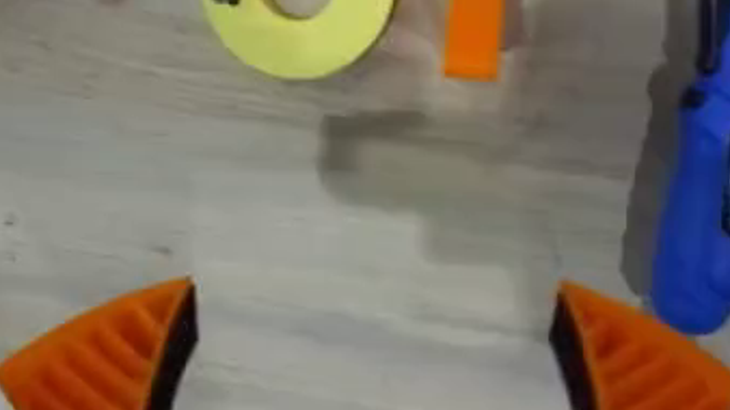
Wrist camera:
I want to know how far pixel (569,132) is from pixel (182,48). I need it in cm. 19.0 centimetres
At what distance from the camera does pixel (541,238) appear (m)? 0.395 metres
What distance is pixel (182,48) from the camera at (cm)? 38.7 centimetres
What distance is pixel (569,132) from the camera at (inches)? 14.9 inches
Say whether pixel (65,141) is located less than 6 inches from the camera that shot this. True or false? false
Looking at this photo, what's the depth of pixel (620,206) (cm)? 38.6 centimetres
